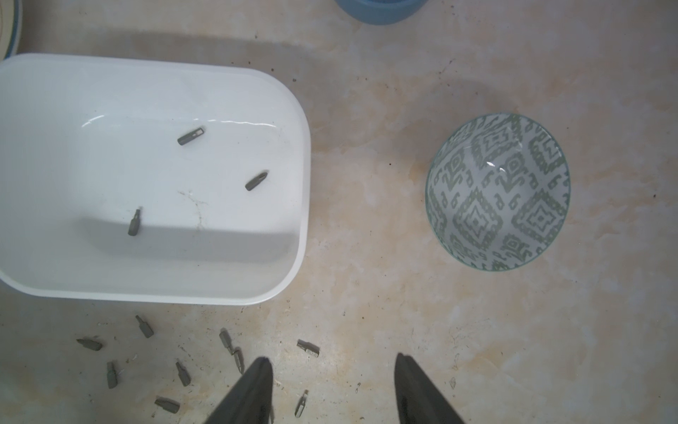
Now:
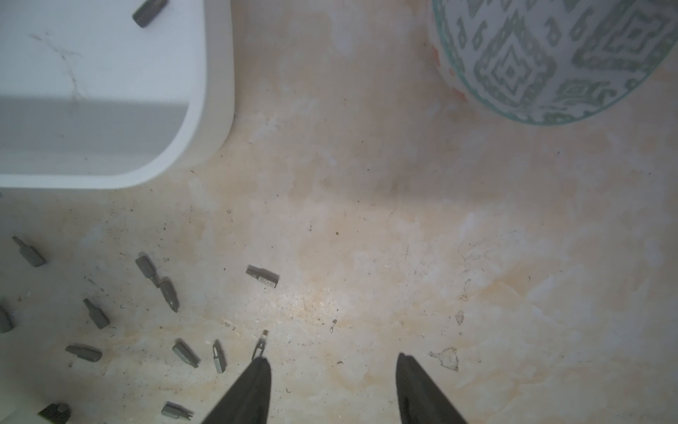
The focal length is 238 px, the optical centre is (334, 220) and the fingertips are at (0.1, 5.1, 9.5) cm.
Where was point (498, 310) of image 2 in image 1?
[480, 378]
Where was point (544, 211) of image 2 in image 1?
[507, 305]
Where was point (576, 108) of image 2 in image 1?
[511, 260]
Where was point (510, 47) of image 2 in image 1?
[475, 207]
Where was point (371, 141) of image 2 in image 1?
[387, 257]
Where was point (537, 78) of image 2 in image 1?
[492, 228]
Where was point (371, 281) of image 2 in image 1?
[386, 353]
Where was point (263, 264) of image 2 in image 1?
[308, 339]
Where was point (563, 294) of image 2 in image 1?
[528, 366]
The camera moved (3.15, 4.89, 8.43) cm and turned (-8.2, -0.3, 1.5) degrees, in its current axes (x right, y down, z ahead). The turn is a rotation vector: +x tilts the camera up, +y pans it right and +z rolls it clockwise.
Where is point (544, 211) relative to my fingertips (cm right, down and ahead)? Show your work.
Same point in image 1: (507, 305)
Lens distortion: small, but non-square pixels can throw off triangulation
Depth ≈ 17.6 cm
Right of the camera = (x − centre x) × depth / focal length = (544 − 334) × 17.6 / 238 = 15.5 cm
Down from the camera = (y − centre y) × depth / focal length = (211 − 220) × 17.6 / 238 = -0.7 cm
From the fingertips = (right, down, depth) − fingertips = (15.5, -0.7, 17.6) − (0.1, 5.1, 9.5) = (15.4, -5.8, 8.1) cm
Between the fingers? no
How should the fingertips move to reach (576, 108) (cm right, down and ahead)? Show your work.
Same point in image 1: (511, 260)
Lens distortion: small, but non-square pixels can throw off triangulation
Depth ≈ 11.6 cm
Right of the camera ≈ 11.8 cm
Down from the camera ≈ -5.1 cm
From the fingertips = (right, down, depth) − fingertips = (11.8, -5.1, 11.6) − (0.1, 5.1, 9.5) = (11.7, -10.2, 2.1) cm
Between the fingers? no
